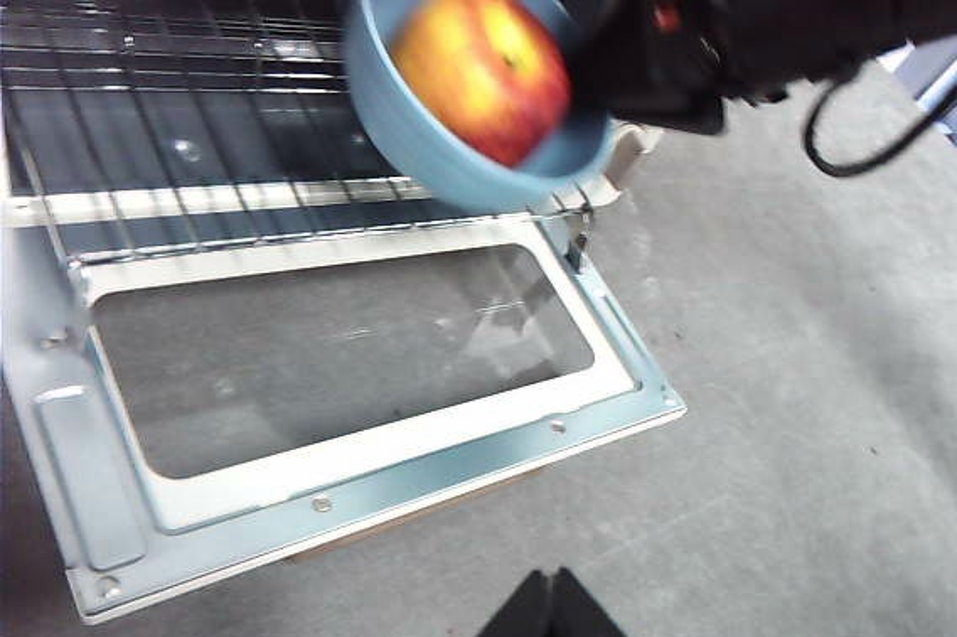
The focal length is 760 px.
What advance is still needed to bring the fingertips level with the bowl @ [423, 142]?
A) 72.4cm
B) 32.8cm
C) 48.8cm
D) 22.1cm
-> D
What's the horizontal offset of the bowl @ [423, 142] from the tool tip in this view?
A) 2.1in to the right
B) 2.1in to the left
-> B
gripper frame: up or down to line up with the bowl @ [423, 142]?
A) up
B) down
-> A
